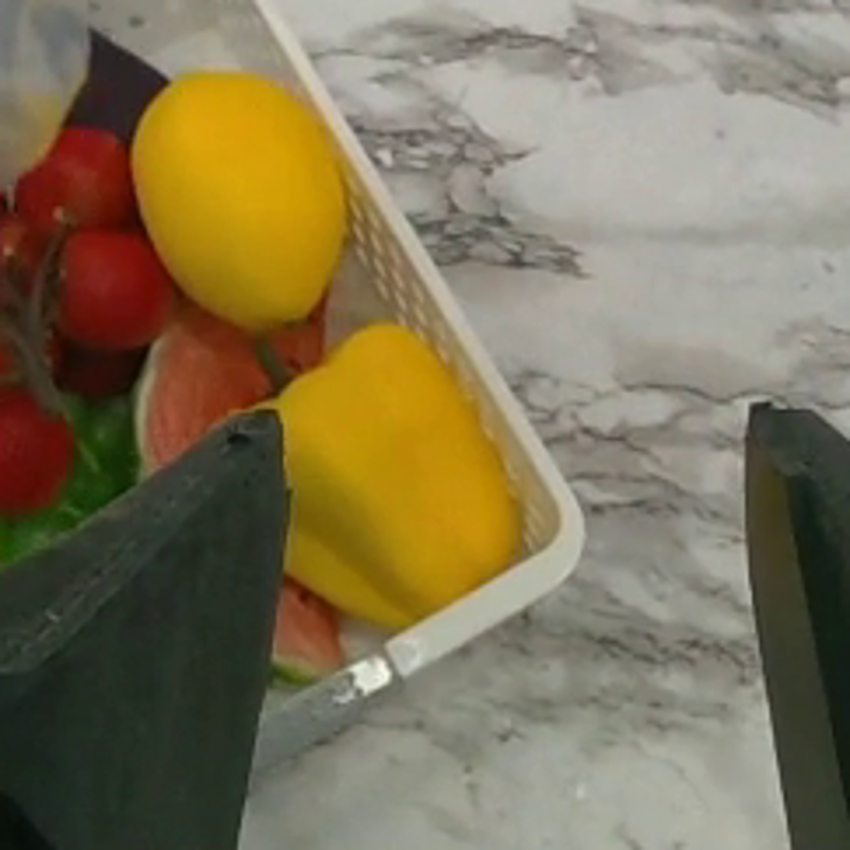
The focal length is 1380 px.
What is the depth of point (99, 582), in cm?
9.5
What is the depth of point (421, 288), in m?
0.421
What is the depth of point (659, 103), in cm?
54.4
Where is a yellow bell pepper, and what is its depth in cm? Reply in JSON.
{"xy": [404, 508], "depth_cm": 39.8}
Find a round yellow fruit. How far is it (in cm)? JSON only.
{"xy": [239, 183], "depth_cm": 41.6}
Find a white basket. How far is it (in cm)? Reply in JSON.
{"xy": [180, 1], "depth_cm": 53.1}
